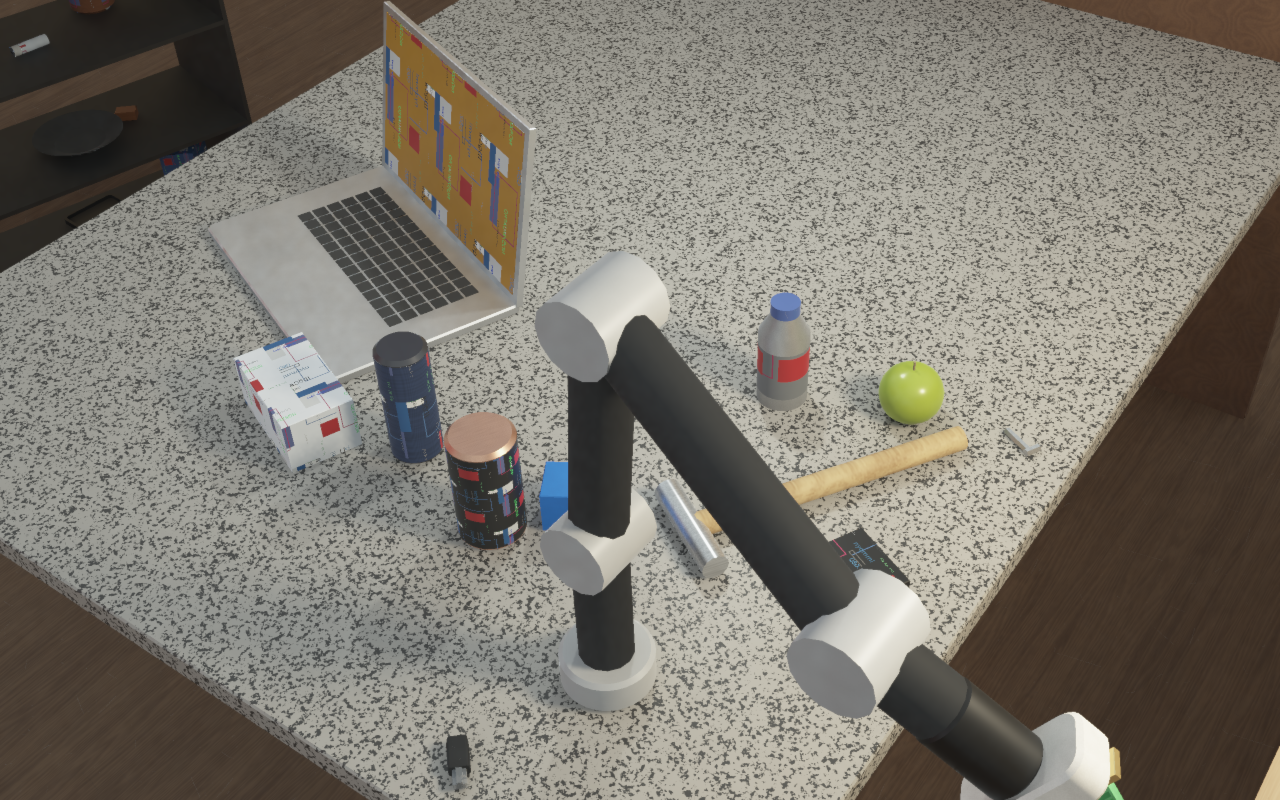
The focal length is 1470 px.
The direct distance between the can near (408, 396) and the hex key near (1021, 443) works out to 2 ft.
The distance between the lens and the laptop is 6 ft.
